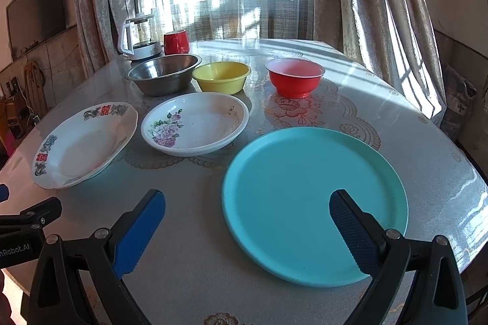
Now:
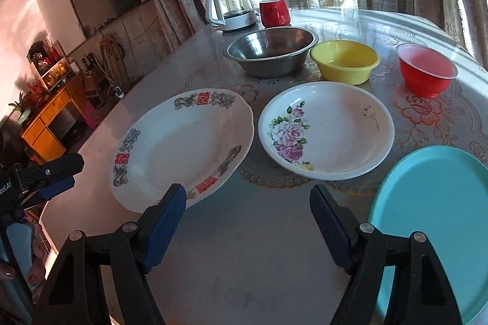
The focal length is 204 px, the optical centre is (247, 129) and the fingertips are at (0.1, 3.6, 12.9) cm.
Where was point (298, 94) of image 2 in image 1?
[176, 103]
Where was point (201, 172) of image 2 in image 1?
[98, 163]
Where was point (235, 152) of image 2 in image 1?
[121, 142]
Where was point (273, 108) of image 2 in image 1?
[155, 114]
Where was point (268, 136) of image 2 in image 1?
[148, 133]
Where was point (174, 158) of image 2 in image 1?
[80, 156]
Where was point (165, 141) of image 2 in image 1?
[74, 145]
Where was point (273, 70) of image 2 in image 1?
[162, 89]
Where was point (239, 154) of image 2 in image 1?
[123, 141]
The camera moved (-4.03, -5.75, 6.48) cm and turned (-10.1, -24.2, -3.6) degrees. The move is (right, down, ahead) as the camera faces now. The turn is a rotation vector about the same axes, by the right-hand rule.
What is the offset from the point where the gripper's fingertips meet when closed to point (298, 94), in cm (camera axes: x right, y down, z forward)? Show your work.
In image 1: (176, 103)
Lens distortion: too large to triangulate
Depth by eye ~ 26.4 cm
Right of the camera ~ 6.8 cm
Down from the camera ~ -4.7 cm
From the fingertips = (right, down, depth) - fingertips = (6.8, -4.7, 26.4) - (0.1, 3.6, 12.9) = (6.7, -8.3, 13.5) cm
Would closing now pinch that exact spot? no
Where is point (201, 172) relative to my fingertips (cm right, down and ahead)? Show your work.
In image 1: (98, 163)
Lens distortion: too large to triangulate
Depth by eye ~ 22.4 cm
Right of the camera ~ -5.2 cm
Down from the camera ~ 4.8 cm
From the fingertips = (right, down, depth) - fingertips = (-5.2, 4.8, 22.4) - (0.1, 3.6, 12.9) = (-5.3, 1.2, 9.5) cm
Would closing now pinch that exact spot? no
